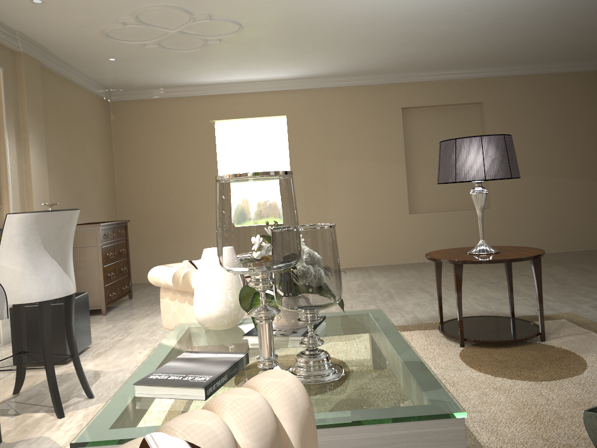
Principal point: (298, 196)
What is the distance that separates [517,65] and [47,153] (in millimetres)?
5437

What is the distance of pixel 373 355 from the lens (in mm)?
5723

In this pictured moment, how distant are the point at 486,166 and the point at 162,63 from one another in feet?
11.8

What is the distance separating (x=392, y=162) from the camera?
21.1ft

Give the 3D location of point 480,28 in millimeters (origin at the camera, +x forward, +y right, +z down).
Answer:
(4828, 1698, -1565)

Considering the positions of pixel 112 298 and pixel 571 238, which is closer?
pixel 112 298

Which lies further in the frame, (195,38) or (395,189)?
(395,189)

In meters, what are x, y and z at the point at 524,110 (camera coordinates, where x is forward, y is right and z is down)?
(6.47, 2.83, -1.07)

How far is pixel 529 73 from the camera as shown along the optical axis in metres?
6.44

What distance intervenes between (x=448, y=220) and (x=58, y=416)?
512 cm

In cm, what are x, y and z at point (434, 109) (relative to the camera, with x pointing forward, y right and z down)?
(659, 174, -111)

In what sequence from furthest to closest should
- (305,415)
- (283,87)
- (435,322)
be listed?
(283,87)
(435,322)
(305,415)

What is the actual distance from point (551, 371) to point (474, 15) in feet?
10.3

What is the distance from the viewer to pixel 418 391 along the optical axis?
550cm

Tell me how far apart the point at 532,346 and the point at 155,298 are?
361 centimetres

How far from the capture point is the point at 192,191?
6.40 m

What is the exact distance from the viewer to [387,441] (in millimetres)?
1380

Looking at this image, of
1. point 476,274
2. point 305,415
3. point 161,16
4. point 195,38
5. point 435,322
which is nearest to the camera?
point 305,415

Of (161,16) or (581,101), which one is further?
(581,101)

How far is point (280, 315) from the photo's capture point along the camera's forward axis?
219cm

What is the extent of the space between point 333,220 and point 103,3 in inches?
146

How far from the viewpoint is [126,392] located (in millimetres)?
6931

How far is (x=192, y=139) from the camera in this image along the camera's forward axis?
640 centimetres
